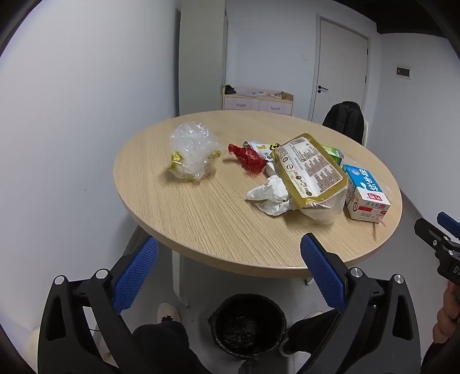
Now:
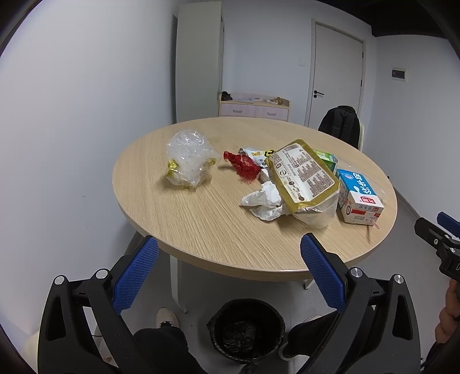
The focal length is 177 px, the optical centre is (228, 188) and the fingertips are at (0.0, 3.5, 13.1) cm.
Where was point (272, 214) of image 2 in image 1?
[278, 209]
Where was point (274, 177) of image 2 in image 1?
[280, 171]
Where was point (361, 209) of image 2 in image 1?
[367, 206]
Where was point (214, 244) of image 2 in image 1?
[219, 240]
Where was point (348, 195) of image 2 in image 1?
[355, 191]
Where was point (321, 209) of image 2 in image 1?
[328, 205]
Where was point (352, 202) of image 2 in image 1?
[359, 199]
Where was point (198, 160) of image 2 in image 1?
[202, 152]
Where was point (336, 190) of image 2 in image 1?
[345, 186]
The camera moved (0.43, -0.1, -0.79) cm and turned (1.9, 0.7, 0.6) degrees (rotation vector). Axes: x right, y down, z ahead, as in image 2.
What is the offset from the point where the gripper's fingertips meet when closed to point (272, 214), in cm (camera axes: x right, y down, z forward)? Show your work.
Same point in image 1: (278, 209)
Lens distortion: small
With the camera's turn undone = (278, 209) rotated by (-1.9, -0.7, -0.6) degrees = (276, 214)
Shift in x = 276 - 272 = 4 px, too small to triangulate
Depth ~ 23.7 cm
Right of the camera = (x - centre x) * depth / focal length = (272 - 228) * 23.7 / 177 = 5.9 cm
Down from the camera = (y - centre y) * depth / focal length = (214 - 188) * 23.7 / 177 = 3.5 cm
Offset = (right, down, depth) - fingertips = (5.9, 3.5, 23.7) - (0.0, 3.5, 13.1) = (5.9, 0.0, 10.6) cm
Between the fingers? no
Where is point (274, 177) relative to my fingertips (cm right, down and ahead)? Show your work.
Same point in image 1: (280, 171)
Lens distortion: small
With the camera's turn undone = (280, 171) rotated by (-1.9, -0.7, -0.6) degrees = (277, 176)
Shift in x = 277 - 274 = 3 px, too small to triangulate
Depth ~ 28.0 cm
Right of the camera = (x - centre x) * depth / focal length = (274 - 228) * 28.0 / 177 = 7.3 cm
Down from the camera = (y - centre y) * depth / focal length = (177 - 188) * 28.0 / 177 = -1.7 cm
Offset = (right, down, depth) - fingertips = (7.3, -1.7, 28.0) - (0.0, 3.5, 13.1) = (7.3, -5.2, 14.9) cm
Between the fingers? no
